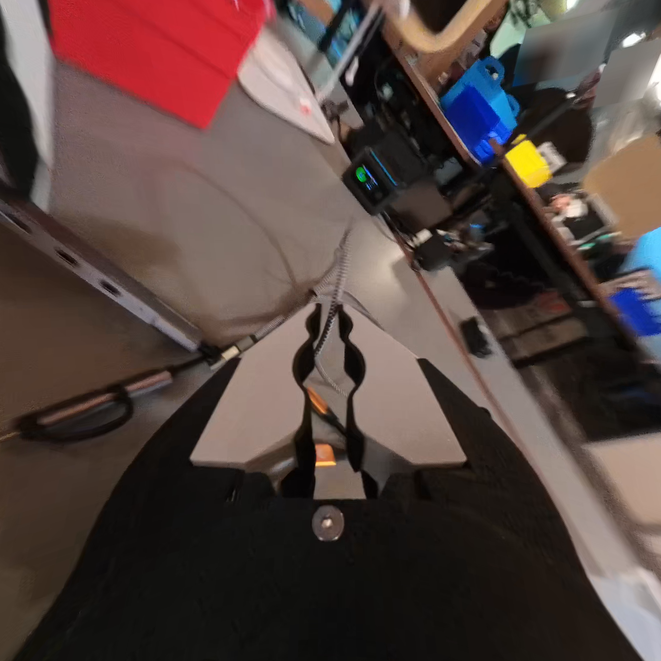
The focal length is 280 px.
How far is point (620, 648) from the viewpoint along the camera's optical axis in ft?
0.132

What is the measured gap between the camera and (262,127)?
1.058 ft

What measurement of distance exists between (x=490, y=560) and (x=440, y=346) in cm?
34.7

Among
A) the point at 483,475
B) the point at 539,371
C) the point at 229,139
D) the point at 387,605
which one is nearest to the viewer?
the point at 387,605

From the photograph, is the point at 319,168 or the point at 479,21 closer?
the point at 319,168

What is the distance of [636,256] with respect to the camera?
104.09 inches

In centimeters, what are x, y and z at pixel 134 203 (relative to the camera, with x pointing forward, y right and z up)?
(17.6, -12.5, 8.1)

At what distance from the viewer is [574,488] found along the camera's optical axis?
43.9 centimetres

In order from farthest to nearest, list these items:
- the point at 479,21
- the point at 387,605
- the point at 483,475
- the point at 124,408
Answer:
the point at 479,21
the point at 124,408
the point at 483,475
the point at 387,605

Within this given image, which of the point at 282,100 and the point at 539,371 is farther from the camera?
the point at 539,371

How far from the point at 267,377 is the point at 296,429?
23 millimetres

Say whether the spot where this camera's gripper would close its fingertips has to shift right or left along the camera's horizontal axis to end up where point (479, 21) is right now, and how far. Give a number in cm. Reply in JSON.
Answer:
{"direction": "right", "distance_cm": 107.9}

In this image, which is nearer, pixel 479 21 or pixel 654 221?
pixel 654 221

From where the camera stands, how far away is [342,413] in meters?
0.212

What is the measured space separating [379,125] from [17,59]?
57.1 centimetres

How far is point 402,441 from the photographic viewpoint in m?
0.069

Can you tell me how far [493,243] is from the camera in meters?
1.554

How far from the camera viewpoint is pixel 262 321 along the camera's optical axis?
0.201m

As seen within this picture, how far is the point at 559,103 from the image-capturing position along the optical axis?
44.37 inches

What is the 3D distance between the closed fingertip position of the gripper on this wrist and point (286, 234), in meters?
0.142

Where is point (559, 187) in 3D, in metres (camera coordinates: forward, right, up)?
(1.670, 1.380, 0.863)

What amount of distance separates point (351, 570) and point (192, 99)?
1.016ft

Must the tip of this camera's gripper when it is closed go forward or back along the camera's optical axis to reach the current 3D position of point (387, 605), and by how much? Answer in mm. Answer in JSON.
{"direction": "back", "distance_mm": 112}

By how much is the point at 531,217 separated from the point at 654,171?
0.400m

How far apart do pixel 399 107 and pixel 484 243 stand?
2.245 m

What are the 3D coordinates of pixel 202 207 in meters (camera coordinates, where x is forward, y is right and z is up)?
(0.212, -0.097, 0.094)

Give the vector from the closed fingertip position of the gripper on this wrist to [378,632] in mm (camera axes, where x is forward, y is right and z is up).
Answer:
(-115, 7, -56)
